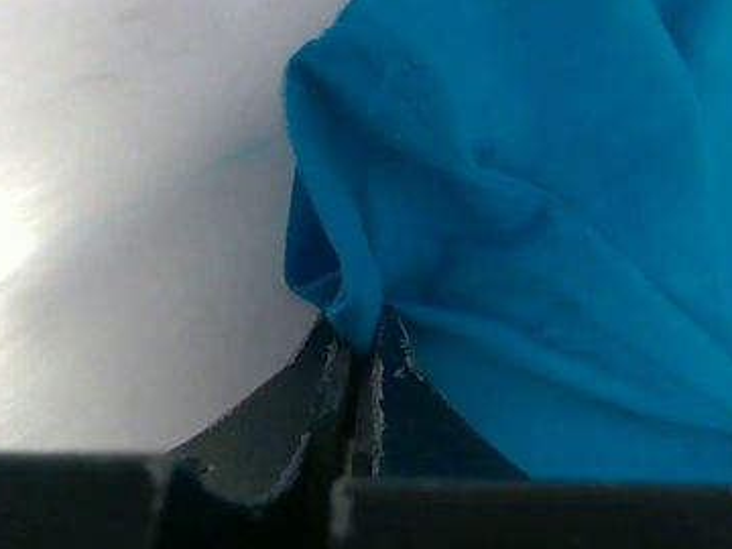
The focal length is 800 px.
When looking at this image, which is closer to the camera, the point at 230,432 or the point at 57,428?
the point at 230,432

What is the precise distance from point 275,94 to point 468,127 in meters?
0.040

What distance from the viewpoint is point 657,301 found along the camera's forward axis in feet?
0.543

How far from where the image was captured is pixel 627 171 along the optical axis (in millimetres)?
169

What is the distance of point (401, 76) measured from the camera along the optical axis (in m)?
0.154

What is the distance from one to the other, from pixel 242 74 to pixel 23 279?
5.4 cm

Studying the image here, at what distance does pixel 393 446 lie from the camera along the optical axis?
0.083 m

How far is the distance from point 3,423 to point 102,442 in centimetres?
1.7

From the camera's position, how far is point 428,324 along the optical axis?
0.159m

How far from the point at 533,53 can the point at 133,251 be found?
91 millimetres

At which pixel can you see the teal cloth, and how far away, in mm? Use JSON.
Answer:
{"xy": [360, 275], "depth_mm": 152}

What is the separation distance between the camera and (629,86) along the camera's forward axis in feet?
0.549

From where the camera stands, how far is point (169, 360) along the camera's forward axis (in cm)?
15.0

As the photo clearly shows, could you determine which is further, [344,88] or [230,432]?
[344,88]

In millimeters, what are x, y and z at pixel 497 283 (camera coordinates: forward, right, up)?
(163, 27, -2)

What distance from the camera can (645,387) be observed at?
17.1 centimetres

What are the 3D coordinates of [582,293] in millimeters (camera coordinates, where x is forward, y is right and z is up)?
(163, 45, -4)

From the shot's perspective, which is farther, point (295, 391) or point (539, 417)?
point (539, 417)
